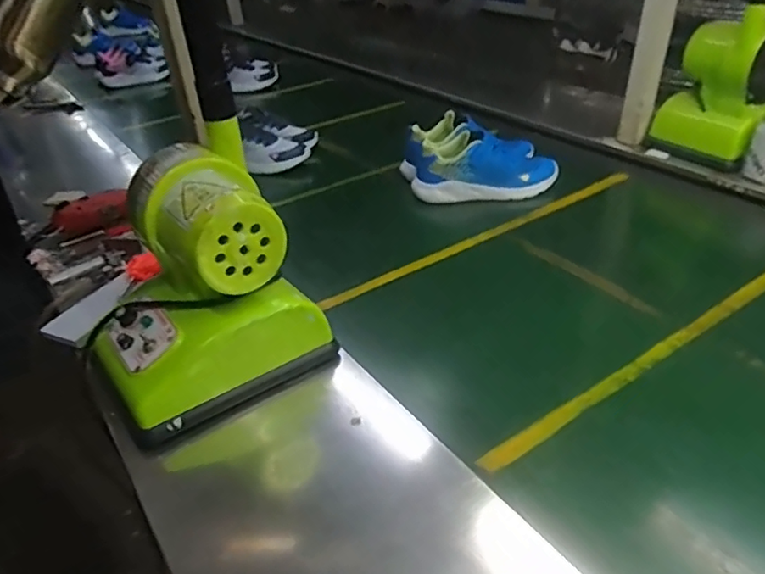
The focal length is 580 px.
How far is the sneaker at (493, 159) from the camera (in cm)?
105.4
